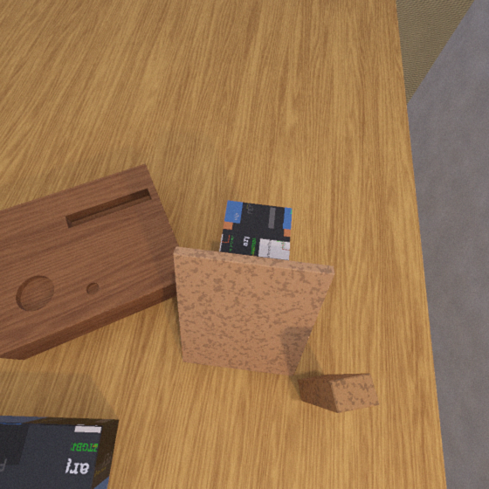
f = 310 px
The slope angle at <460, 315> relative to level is 90°.
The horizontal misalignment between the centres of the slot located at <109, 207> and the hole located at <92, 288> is 8 centimetres.
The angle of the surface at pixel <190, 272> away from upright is 26°.
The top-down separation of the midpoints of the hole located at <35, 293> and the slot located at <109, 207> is 10 centimetres.
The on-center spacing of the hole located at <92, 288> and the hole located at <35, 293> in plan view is 5 centimetres.
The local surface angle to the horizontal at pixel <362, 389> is 0°.
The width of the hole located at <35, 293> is 3 centimetres.
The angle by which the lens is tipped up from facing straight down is 23°.
